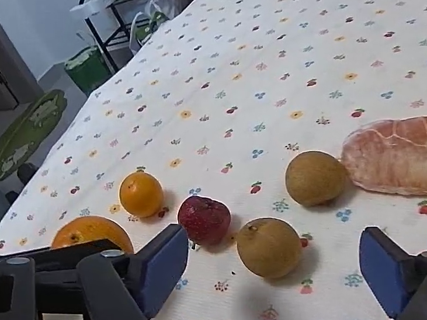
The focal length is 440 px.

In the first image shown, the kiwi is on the right.
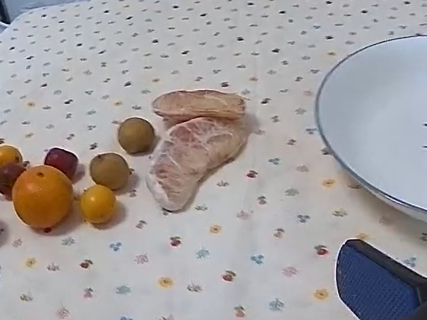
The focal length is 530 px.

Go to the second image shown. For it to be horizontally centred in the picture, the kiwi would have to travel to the right.
